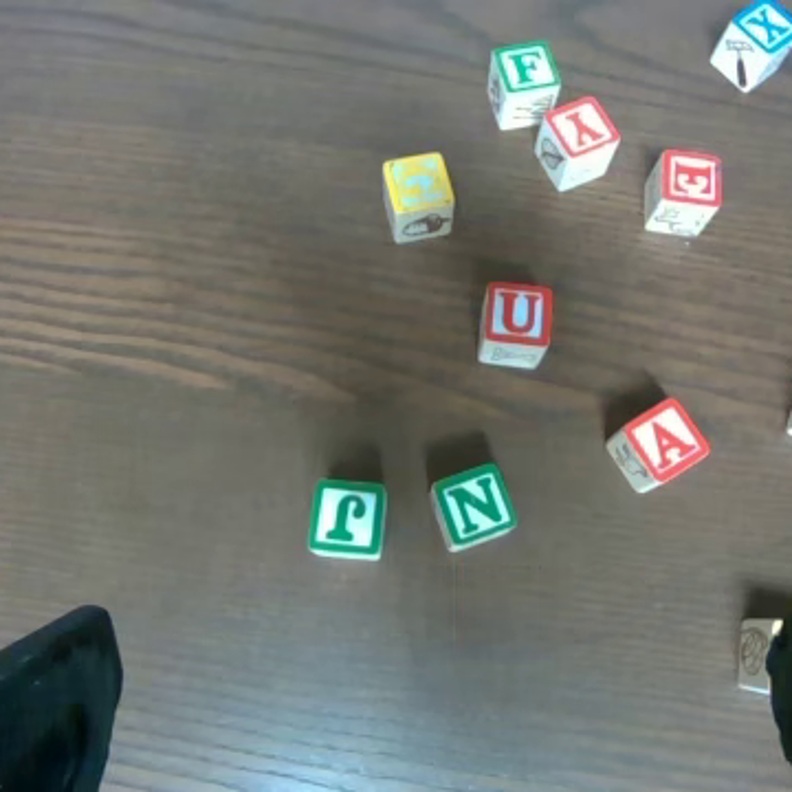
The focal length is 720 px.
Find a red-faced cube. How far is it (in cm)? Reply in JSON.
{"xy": [656, 447], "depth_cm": 31.6}
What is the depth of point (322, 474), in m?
0.337
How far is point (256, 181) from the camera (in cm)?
38.1
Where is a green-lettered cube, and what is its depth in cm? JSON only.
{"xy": [348, 504], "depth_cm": 30.2}
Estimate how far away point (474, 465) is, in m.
0.341
